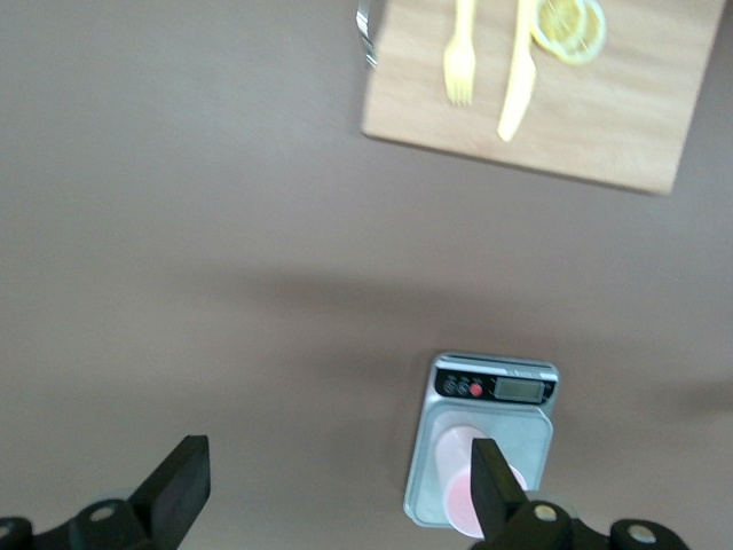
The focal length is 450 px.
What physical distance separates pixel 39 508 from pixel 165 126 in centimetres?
41.4

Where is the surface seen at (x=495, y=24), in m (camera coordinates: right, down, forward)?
(0.115, -0.235, 0.405)

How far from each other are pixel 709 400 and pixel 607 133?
35.2 centimetres

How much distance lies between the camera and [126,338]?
17.14 inches

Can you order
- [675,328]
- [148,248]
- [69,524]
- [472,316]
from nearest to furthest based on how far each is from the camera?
[69,524] < [148,248] < [472,316] < [675,328]

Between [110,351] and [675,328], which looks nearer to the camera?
[110,351]

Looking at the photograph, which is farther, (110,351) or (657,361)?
(657,361)

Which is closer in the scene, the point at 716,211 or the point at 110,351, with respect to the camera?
the point at 110,351

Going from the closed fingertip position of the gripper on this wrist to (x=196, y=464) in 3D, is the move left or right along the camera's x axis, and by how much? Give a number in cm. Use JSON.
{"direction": "left", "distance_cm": 4.4}

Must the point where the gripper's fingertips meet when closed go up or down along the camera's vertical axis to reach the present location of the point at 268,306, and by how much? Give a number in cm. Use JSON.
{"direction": "up", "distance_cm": 3.6}

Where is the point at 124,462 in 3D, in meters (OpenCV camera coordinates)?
(-0.257, 0.191, 0.461)

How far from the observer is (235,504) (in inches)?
19.13

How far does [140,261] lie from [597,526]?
2.012ft

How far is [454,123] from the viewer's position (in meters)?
0.42

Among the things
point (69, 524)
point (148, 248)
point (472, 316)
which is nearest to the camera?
point (69, 524)

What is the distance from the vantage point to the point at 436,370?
46.4 centimetres

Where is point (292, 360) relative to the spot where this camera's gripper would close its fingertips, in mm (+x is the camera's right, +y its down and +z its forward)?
(-70, 21, 296)

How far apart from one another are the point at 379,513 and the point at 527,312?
0.29 metres

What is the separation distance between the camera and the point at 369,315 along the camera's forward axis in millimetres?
460

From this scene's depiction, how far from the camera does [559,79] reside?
0.42 m

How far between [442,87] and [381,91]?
0.06m

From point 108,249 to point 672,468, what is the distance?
689mm

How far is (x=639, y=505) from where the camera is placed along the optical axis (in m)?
0.55

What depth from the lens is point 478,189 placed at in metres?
0.45

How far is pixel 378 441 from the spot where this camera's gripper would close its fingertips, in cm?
34.8

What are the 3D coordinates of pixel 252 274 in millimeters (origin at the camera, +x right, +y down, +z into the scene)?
(-116, -6, 438)

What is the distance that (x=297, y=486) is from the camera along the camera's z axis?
0.49m
